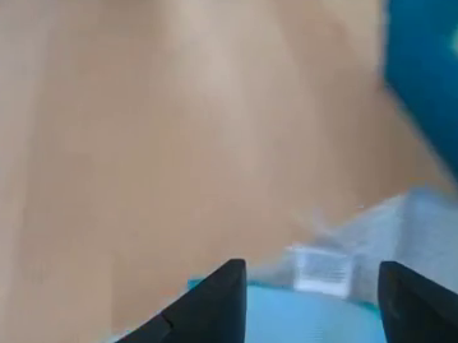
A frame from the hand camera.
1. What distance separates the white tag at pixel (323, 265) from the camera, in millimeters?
193 mm
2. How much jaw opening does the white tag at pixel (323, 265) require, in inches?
1.0 in
